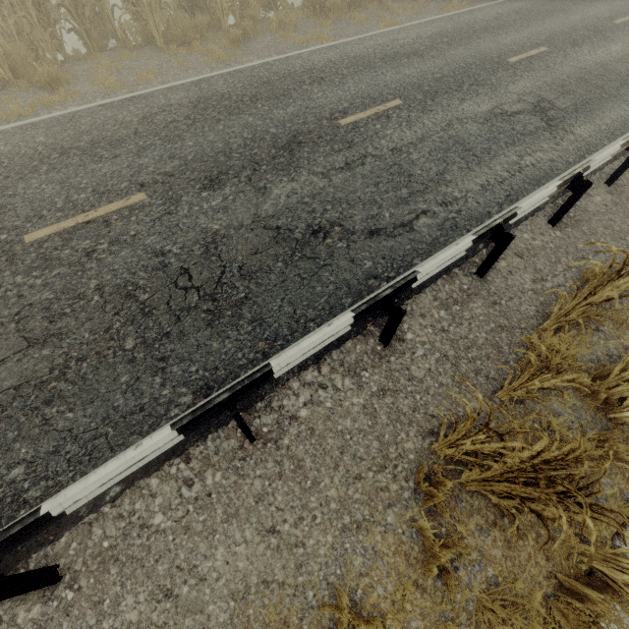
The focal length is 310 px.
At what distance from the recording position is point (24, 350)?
12.1 ft

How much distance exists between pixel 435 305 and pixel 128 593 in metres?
4.64

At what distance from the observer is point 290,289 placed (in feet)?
14.3

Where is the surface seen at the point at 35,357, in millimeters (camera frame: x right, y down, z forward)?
(-3241, 497, 3658)

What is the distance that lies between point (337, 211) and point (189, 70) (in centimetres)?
654

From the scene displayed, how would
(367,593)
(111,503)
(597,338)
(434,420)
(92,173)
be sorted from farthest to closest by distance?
(92,173)
(597,338)
(434,420)
(111,503)
(367,593)

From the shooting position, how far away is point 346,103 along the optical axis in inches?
273

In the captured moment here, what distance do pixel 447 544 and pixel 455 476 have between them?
2.15 ft

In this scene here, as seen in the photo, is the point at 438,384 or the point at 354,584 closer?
the point at 354,584

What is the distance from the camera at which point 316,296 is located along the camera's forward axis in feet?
14.2

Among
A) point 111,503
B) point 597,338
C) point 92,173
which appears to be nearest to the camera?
point 111,503

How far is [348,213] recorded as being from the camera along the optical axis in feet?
16.9

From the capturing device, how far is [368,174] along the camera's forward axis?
5676 mm

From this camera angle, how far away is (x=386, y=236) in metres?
4.96

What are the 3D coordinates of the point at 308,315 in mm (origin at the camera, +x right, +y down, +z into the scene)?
(-85, 20, 4176)

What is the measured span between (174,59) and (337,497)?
1085cm

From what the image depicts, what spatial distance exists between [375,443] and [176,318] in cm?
287

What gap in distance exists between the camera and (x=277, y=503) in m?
3.21

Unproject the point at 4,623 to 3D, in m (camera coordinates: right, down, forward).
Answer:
(-2.63, 2.62, 2.67)

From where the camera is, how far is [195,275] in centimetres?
436

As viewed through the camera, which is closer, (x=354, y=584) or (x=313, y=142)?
(x=354, y=584)

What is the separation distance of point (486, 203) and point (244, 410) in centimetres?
524

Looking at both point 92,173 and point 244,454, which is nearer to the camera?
point 244,454
